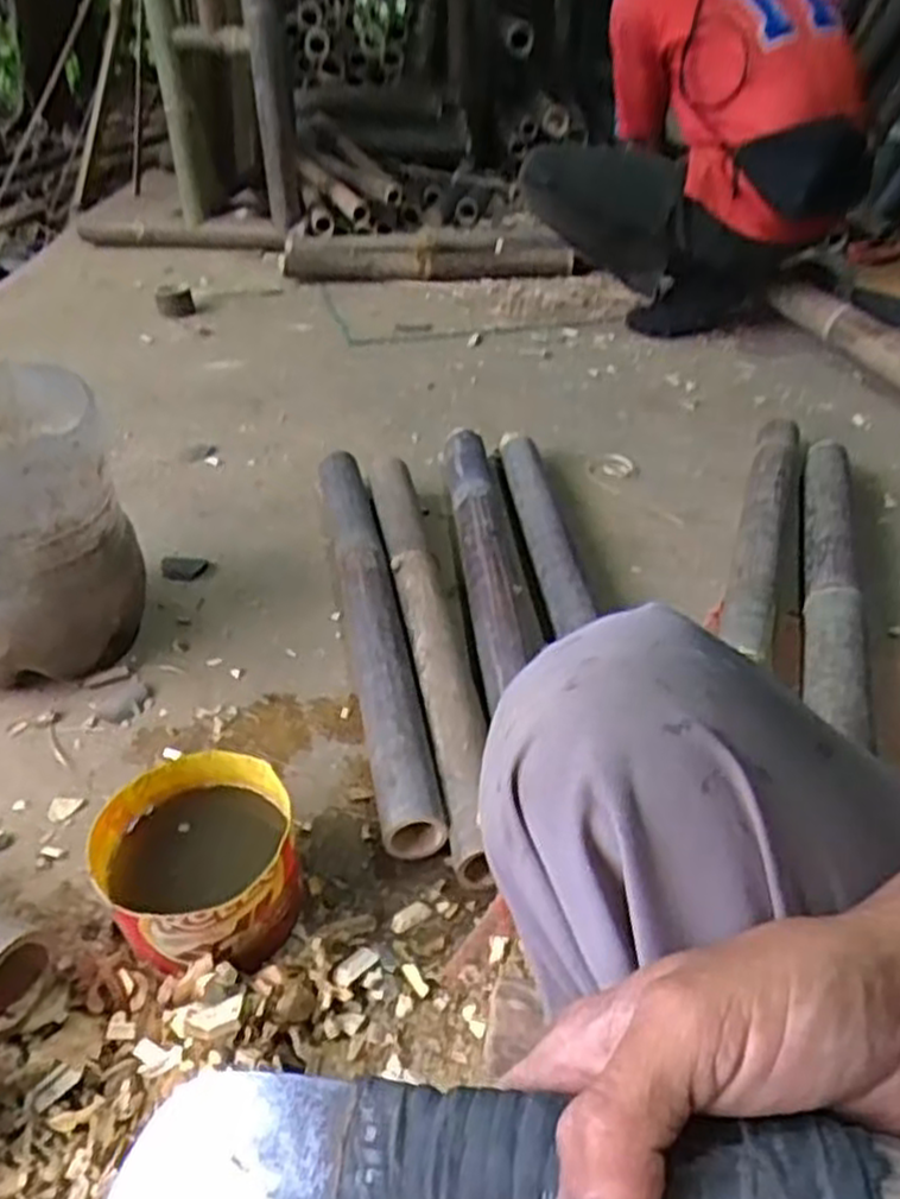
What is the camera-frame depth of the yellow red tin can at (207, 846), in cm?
72.2
